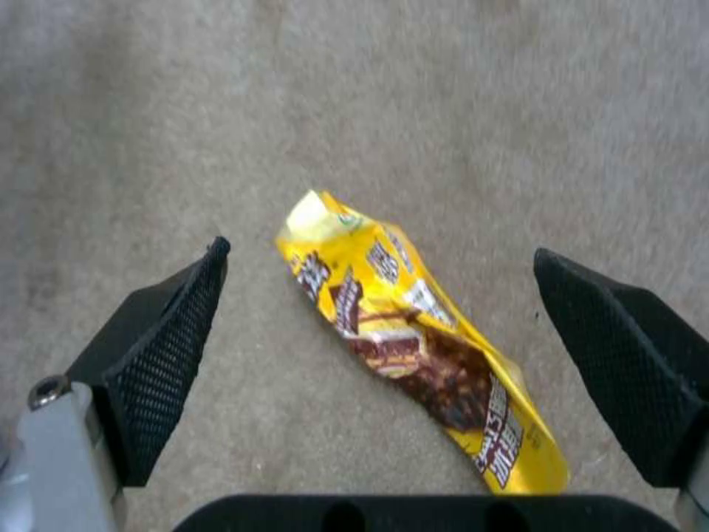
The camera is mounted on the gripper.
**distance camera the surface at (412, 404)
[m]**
0.23

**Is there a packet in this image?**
yes

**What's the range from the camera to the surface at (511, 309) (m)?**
0.23

